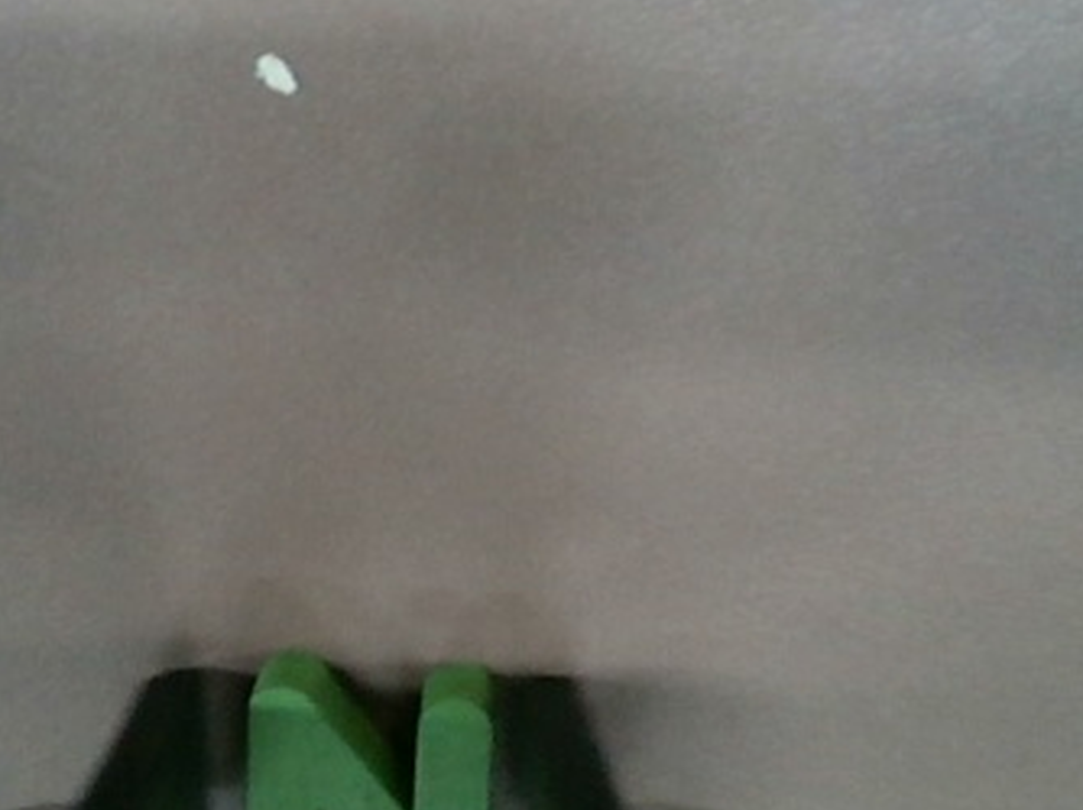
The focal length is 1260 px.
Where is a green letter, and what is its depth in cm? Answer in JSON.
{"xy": [322, 779], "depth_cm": 15.0}
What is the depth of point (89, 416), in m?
0.150
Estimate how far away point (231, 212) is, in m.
0.144
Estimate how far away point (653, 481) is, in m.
0.149
